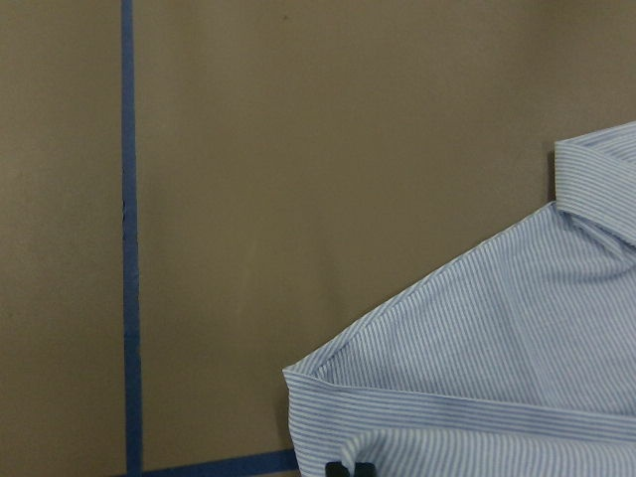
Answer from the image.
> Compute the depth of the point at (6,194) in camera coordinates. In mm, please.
Somewhere near 317 millimeters.
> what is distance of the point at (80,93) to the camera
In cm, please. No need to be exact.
Looks like 33 centimeters.
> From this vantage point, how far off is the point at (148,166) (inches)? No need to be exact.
Roughly 12 inches from the viewpoint.
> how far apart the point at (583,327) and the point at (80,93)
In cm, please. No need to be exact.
Roughly 36 centimeters in a straight line.
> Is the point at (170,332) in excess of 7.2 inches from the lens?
Yep
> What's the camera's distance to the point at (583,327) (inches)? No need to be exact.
I'd estimate 9 inches.
